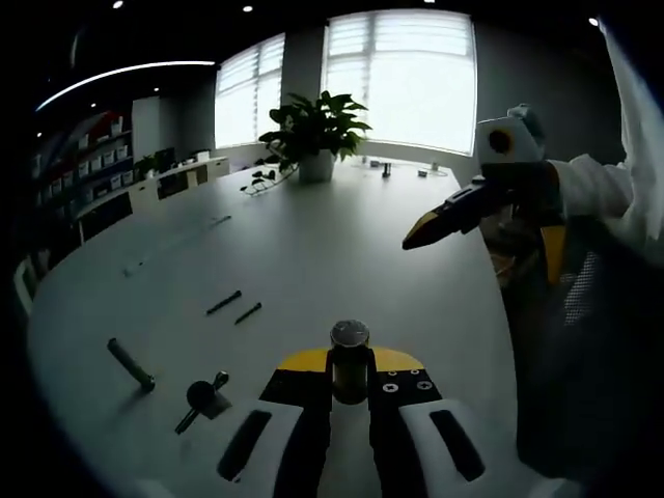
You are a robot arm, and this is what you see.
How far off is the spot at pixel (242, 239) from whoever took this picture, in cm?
38.0 centimetres from the camera.
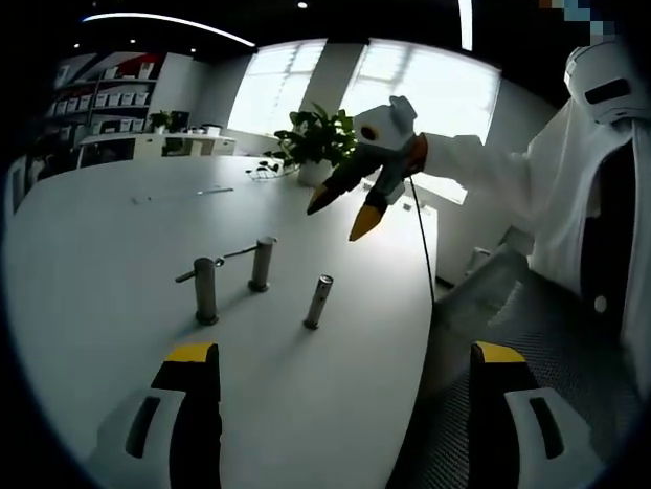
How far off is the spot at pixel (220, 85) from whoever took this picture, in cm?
342.3 centimetres from the camera.
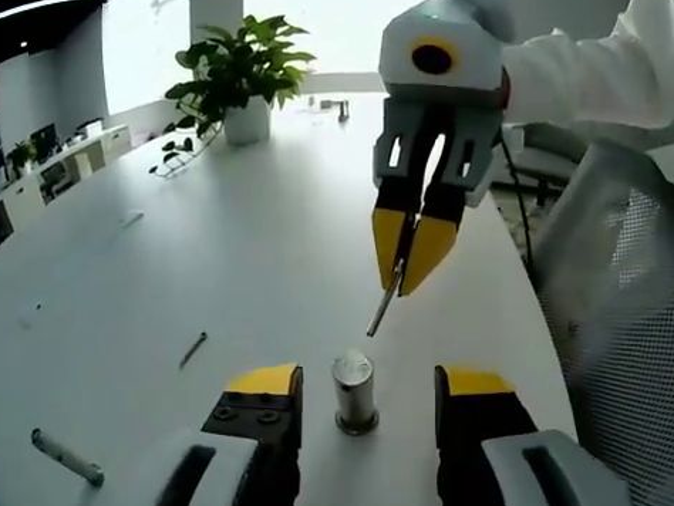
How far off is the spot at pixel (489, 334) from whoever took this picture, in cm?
21.4 centimetres from the camera.
